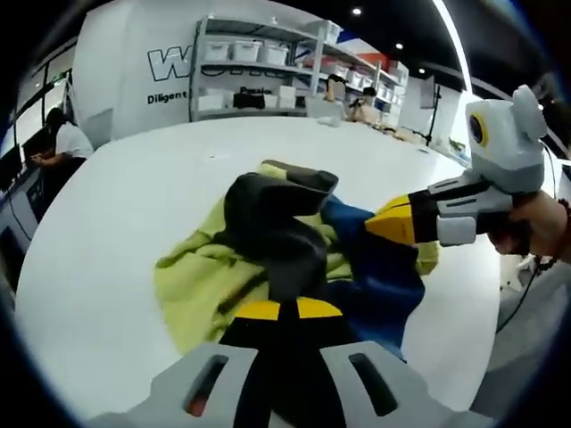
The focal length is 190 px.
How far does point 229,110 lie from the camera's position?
175.2 centimetres

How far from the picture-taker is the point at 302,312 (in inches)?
3.28

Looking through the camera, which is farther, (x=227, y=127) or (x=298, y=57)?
(x=298, y=57)

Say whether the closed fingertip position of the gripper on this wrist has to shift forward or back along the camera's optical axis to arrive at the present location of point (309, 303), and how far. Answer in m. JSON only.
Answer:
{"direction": "back", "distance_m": 0.030}

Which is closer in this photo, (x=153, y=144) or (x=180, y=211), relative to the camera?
(x=180, y=211)

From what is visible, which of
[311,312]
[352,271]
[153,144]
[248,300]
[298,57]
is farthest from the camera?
[298,57]

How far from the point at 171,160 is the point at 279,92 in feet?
7.22

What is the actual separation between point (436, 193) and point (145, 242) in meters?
0.30

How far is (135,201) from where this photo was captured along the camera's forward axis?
0.737 ft

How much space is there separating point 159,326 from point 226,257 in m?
0.09

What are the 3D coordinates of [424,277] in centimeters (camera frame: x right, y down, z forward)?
(16.1, 7.6, 17.5)

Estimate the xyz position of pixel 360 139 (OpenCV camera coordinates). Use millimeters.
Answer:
(330, -345, 787)

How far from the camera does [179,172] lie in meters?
0.31

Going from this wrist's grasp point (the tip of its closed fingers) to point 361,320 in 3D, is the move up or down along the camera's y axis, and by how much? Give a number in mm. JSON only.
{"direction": "down", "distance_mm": 34}

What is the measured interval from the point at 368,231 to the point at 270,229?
0.09 m

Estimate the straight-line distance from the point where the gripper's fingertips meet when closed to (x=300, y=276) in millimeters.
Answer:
16

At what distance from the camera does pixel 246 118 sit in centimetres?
89.8

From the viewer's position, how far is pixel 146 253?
0.16 metres

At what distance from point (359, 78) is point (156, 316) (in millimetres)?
3569

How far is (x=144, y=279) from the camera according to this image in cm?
13.4

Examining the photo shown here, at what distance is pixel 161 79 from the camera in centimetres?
145.0

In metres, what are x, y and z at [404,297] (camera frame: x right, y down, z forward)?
(0.094, 0.069, 0.124)

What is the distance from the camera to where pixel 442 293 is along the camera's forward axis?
0.508 ft

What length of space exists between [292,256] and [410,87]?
5.75 metres

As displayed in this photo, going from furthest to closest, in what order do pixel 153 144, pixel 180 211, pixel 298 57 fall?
pixel 298 57, pixel 153 144, pixel 180 211

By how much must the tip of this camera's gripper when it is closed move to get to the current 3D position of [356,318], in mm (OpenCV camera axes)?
(55, 32, 2)

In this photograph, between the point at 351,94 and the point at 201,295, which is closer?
the point at 201,295
